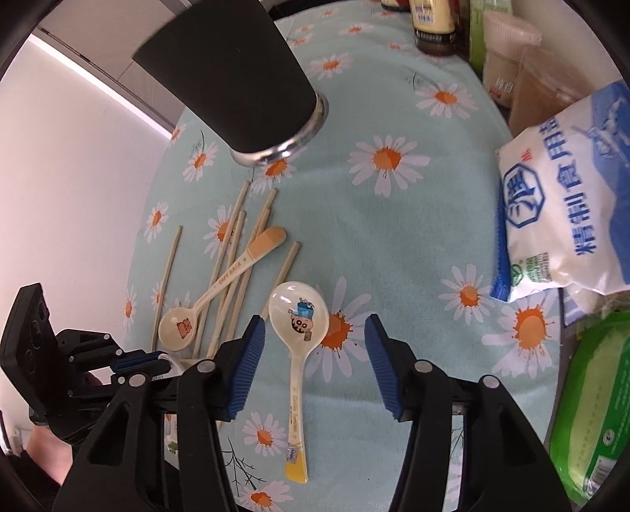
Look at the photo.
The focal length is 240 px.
Question: What's the z-distance of the surface at (148, 155) from the camera, in centimetres? Leave out the unit.
Answer: 122.5

Question: How far away does the surface at (393, 141) sit from the point where this was shot, in centimetres? Leave out the unit.
Answer: 17.3

Question: Out of the surface at (227, 214) and the surface at (433, 128), which is closer in?
Answer: surface at (433, 128)

Question: What distance is there between the surface at (141, 151) and the surface at (379, 363), in centimetres? Leave out the unit.
Answer: 174.8

Question: Of the surface at (211, 262) and the surface at (141, 151), which lies nearer to the camera?
Answer: surface at (211, 262)

Question: In the actual world, the surface at (211, 262) is how far from the surface at (227, 214), in centimetres? Leave out the unit.
Answer: 4.9

